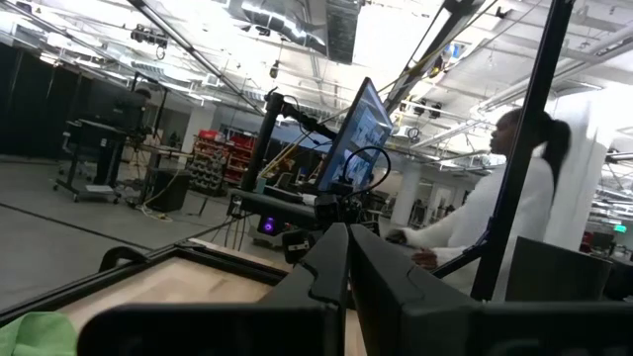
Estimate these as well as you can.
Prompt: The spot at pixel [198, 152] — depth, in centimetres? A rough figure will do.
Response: Somewhere near 562 cm.

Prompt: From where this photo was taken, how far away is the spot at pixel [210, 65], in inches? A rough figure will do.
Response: Roughly 210 in from the viewpoint.

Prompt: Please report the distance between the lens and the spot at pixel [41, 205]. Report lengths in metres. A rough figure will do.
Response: The spot at pixel [41, 205] sits about 3.54 m away.

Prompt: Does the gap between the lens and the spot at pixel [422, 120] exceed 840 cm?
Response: No.

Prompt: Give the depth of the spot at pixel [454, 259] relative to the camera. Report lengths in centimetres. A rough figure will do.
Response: About 78 cm.

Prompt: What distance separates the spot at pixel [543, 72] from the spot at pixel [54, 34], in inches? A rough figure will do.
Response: That's roughly 269 in.

